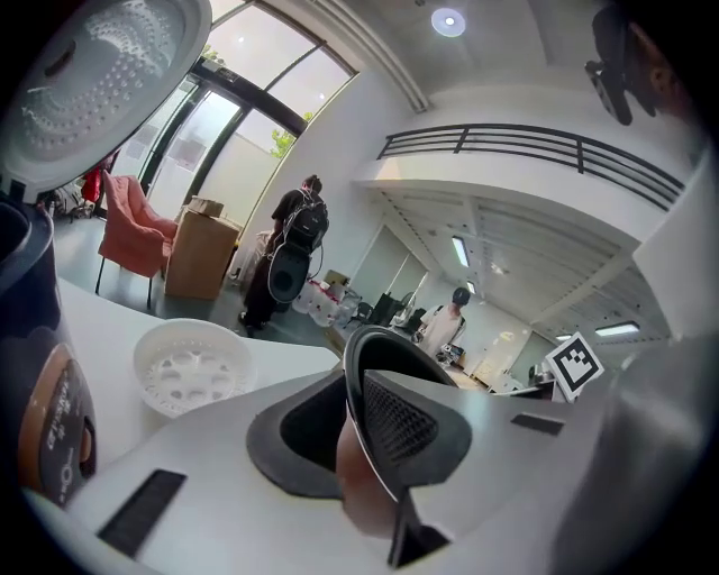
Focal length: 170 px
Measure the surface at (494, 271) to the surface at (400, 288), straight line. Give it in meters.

Roughly 2.69 m in a straight line.

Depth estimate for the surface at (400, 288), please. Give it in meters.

That's 5.22 m.

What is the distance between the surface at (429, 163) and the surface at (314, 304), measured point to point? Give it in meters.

I get 2.59 m.

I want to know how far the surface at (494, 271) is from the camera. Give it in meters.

Somewhere near 3.27 m.

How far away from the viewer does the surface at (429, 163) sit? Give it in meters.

Close to 1.75 m.

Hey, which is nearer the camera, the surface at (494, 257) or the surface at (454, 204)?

The surface at (454, 204), I think.

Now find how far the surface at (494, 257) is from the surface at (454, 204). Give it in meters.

About 1.56 m, straight-line.

